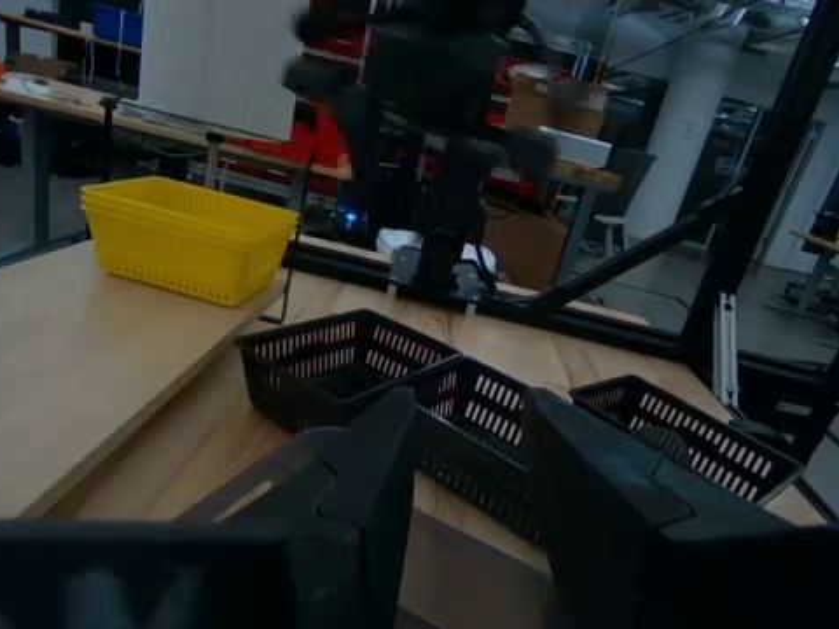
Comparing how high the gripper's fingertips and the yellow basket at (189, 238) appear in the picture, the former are lower.
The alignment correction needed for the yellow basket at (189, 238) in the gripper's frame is 0.206m left and 0.040m down.
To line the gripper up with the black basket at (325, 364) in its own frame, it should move 0.102m left and 0.158m down.
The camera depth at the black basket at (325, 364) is 0.514m.
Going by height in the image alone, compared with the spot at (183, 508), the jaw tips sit higher.
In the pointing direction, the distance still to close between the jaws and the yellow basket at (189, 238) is 0.362m.
